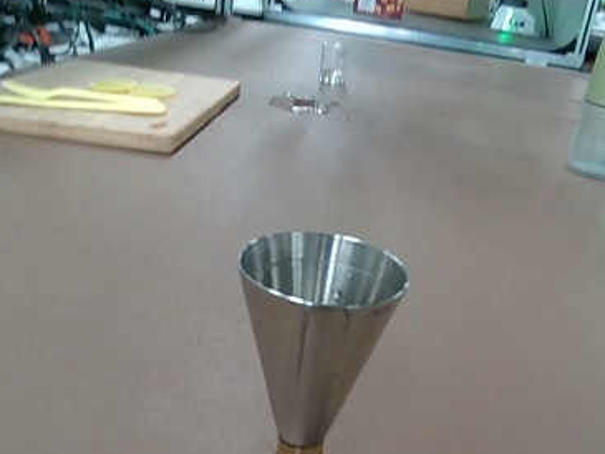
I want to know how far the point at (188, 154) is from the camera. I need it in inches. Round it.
26 in.
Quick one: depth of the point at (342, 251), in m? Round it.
I'd say 0.19 m.
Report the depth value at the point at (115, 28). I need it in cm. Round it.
Somewhere near 143 cm.
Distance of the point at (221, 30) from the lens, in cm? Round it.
Looks like 166 cm.
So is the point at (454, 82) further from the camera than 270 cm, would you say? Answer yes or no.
No
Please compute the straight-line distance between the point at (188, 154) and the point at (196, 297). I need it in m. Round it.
It comes to 0.29 m.
